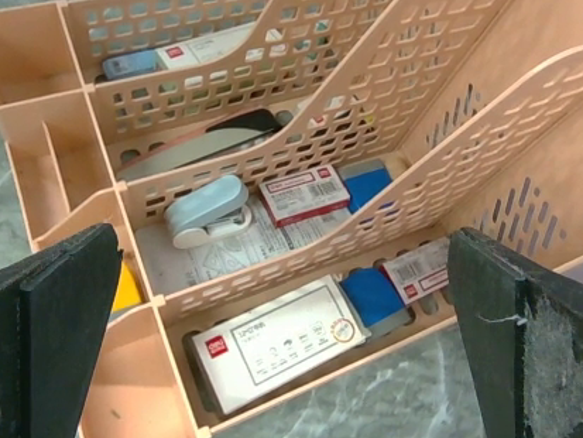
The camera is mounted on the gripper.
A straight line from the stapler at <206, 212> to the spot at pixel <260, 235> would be 6 centimeters long.
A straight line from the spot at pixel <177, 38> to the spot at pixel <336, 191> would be 20 centimeters long.
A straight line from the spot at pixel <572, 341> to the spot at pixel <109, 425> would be 37 centimeters long.
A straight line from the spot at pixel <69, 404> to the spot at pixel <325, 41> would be 39 centimeters long.
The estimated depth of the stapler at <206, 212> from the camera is 41 centimeters.
